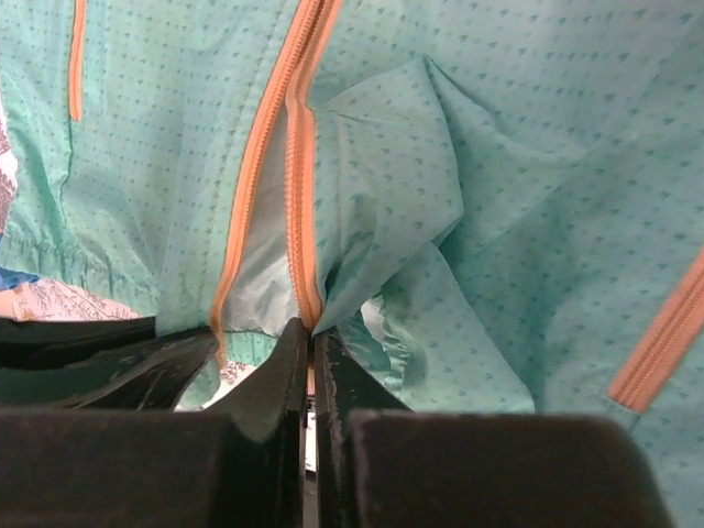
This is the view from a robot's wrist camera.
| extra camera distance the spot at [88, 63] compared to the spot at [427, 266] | 3.0 inches |
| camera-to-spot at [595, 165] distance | 6.2 inches |
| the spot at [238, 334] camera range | 9.3 inches |
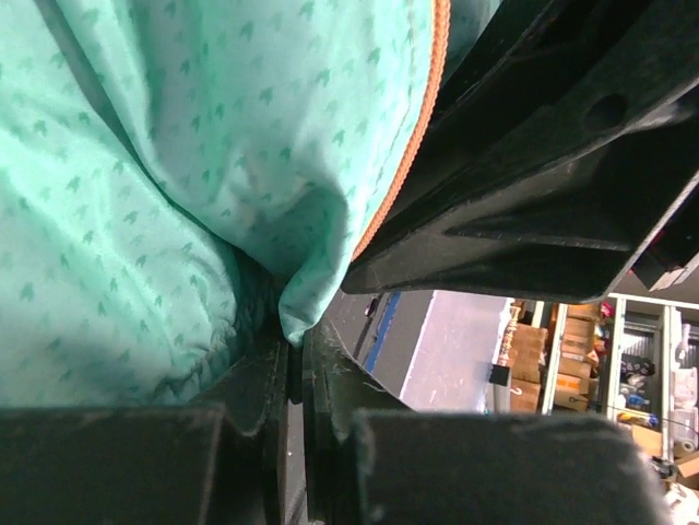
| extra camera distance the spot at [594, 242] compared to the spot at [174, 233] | 1.4 inches |
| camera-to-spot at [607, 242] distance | 5.0 inches |
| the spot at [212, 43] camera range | 3.1 inches |
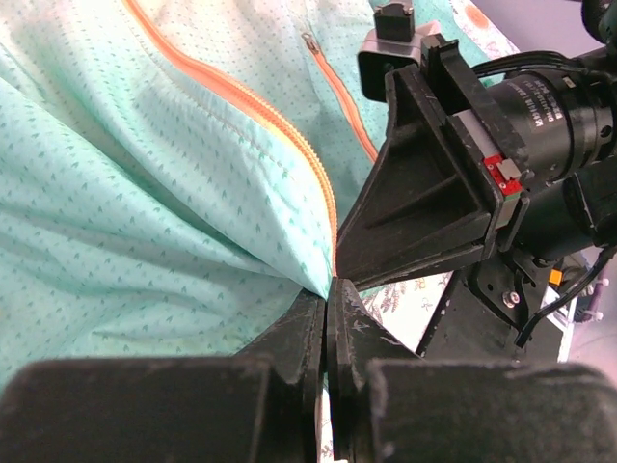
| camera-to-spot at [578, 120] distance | 7.0 inches |
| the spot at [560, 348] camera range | 13.6 inches |
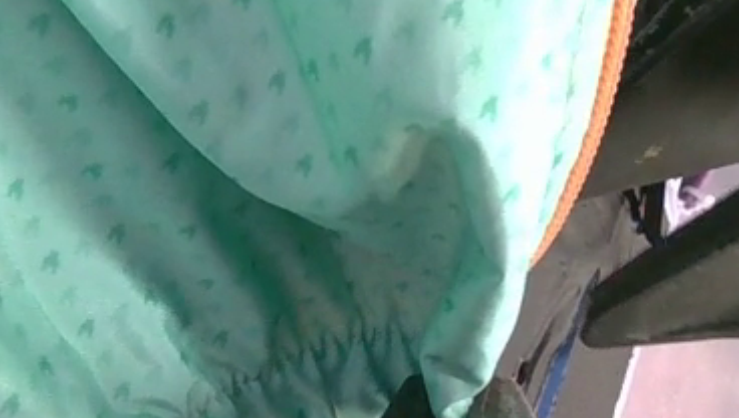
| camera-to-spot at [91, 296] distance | 5.2 inches |
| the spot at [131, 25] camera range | 4.7 inches |
